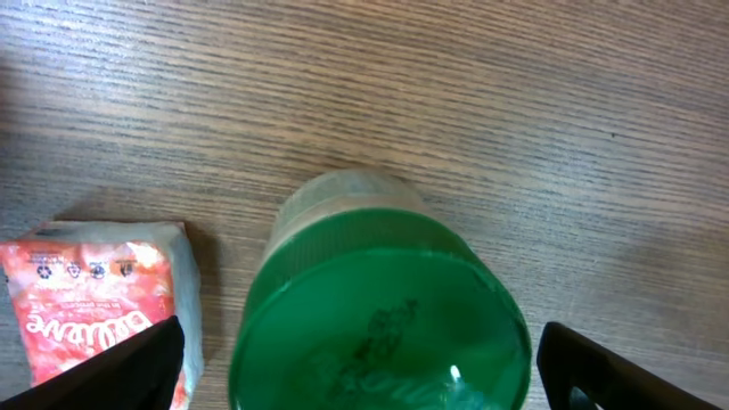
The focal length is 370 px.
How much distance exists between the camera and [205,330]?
0.16 meters

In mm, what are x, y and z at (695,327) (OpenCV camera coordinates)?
(177, 65, 193)

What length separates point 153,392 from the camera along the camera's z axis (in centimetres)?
8.3

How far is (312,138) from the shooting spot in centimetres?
14.5

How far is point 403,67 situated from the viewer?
0.14m

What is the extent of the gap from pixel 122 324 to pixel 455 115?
146mm

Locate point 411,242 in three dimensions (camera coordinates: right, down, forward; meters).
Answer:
(0.010, 0.008, 0.075)

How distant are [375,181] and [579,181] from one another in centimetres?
9.4

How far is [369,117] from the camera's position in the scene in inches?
5.74

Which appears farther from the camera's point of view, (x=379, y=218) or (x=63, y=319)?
(x=63, y=319)

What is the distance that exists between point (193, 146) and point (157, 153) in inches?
0.54

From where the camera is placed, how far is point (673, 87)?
0.16 metres

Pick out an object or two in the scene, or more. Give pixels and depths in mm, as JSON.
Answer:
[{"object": "green lid", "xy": [382, 308], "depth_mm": 73}]

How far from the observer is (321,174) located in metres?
0.15

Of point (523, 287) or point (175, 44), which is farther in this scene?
point (523, 287)

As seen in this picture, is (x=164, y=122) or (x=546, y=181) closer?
(x=164, y=122)

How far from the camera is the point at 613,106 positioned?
0.16 m

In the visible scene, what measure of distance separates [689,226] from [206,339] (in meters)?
0.23
